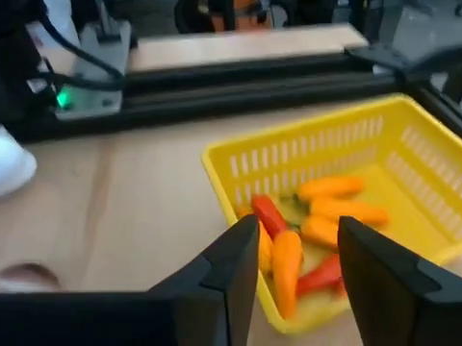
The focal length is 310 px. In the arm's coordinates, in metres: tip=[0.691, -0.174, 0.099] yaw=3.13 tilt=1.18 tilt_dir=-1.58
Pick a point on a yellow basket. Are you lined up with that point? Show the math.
Yellow basket: at (455, 205)
Spot straight below the gripper: (293, 314)
Gap right in the picture ~ 0.107 m
Gap up in the picture ~ 0.067 m
Picture right, in the arm's axes = (cos(yaw), sin(yaw)) = (cos(3.13), sin(3.13)) = (-1.000, 0.012)
Picture up, in the arm's axes = (-sin(yaw), cos(yaw)) = (-0.012, -1.000)
Move = gap right * picture right + gap up * picture up = 0.107 * (-1.000, 0.012) + 0.067 * (-0.012, -1.000) = (-0.108, -0.066) m
Target = tip + move = (0.691, -0.174) + (-0.108, -0.066) = (0.583, -0.240) m
Distance to move = sqrt((-0.108)**2 + (-0.066)**2) = 0.127 m
Lined up (within 0.02 m)? 0.127 >= 0.02, so no
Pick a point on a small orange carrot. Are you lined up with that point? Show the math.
Small orange carrot: at (286, 243)
Spot straight below the gripper: (293, 314)
Gap right in the picture ~ -0.002 m
Gap up in the picture ~ 0.037 m
Picture right, in the arm's axes = (cos(yaw), sin(yaw)) = (cos(3.13), sin(3.13)) = (-1.000, 0.012)
Picture up, in the arm's axes = (-sin(yaw), cos(yaw)) = (-0.012, -1.000)
Move = gap right * picture right + gap up * picture up = -0.002 * (-1.000, 0.012) + 0.037 * (-0.012, -1.000) = (0.002, -0.037) m
Target = tip + move = (0.691, -0.174) + (0.002, -0.037) = (0.693, -0.211) m
Distance to move = sqrt(0.002**2 + (-0.037)**2) = 0.037 m
Lined up (within 0.02 m)? 0.037 >= 0.02, so no
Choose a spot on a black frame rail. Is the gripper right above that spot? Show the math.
Black frame rail: at (175, 95)
Spot straight below the gripper: (293, 314)
Gap right in the picture ~ -0.101 m
Gap up in the picture ~ 0.195 m
Picture right, in the arm's axes = (cos(yaw), sin(yaw)) = (cos(3.13), sin(3.13)) = (-1.000, 0.012)
Picture up, in the arm's axes = (-sin(yaw), cos(yaw)) = (-0.012, -1.000)
Move = gap right * picture right + gap up * picture up = -0.101 * (-1.000, 0.012) + 0.195 * (-0.012, -1.000) = (0.099, -0.196) m
Target = tip + move = (0.691, -0.174) + (0.099, -0.196) = (0.790, -0.370) m
Distance to move = sqrt(0.099**2 + (-0.196)**2) = 0.220 m
Lined up (within 0.02 m)? 0.220 >= 0.02, so no
